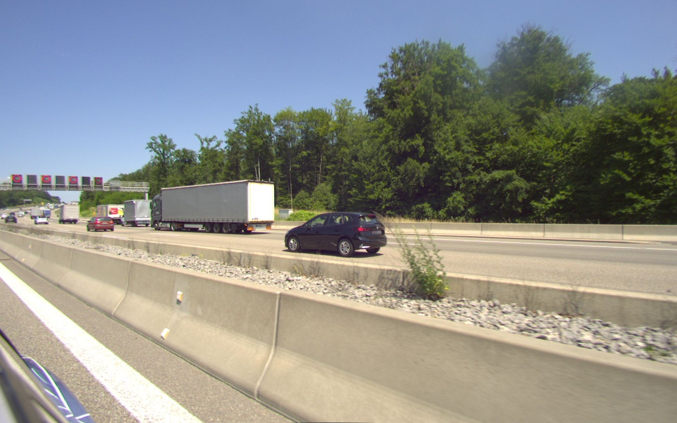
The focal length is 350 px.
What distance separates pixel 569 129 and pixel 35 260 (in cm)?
4227

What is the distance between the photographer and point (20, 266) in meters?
10.8

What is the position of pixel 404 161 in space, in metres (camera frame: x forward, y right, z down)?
(45.18, 9.13, -6.07)

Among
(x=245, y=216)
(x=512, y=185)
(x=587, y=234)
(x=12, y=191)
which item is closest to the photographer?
(x=587, y=234)

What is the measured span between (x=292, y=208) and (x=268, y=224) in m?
2.67

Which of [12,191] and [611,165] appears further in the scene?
[12,191]

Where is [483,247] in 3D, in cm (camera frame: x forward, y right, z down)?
(1533, 653, 158)

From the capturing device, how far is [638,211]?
28343 mm

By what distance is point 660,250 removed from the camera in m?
13.7

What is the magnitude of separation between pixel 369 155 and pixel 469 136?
40.7ft

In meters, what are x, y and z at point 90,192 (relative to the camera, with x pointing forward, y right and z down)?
(65.73, -45.41, -3.23)

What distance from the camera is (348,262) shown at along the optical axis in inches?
431

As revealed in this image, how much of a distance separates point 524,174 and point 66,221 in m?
71.0

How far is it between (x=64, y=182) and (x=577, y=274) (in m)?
76.2

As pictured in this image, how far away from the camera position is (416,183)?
140 ft

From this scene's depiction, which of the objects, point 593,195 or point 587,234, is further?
point 593,195

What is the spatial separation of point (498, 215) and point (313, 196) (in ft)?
112

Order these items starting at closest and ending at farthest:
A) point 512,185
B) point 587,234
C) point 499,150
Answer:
point 587,234 < point 512,185 < point 499,150

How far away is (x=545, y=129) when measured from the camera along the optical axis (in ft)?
120

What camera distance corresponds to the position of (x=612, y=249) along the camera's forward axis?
1392 cm

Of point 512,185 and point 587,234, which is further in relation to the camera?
point 512,185

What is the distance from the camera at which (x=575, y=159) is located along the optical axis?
37.4 metres

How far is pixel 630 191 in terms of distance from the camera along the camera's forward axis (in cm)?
2891
